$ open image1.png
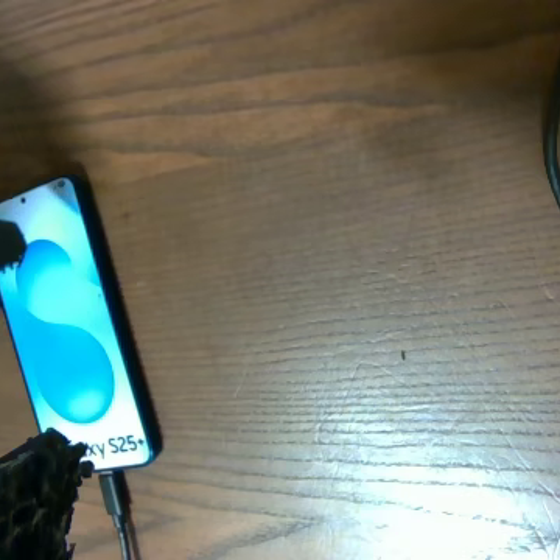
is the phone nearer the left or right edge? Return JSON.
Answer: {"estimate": "left"}
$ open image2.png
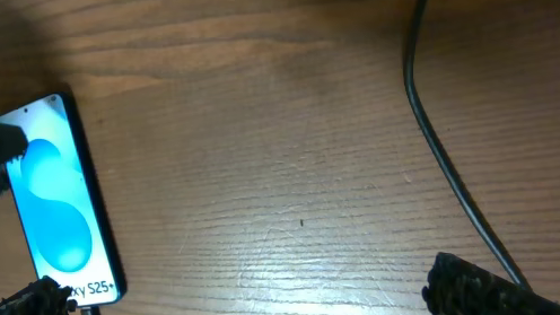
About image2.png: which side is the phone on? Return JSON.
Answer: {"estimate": "left"}
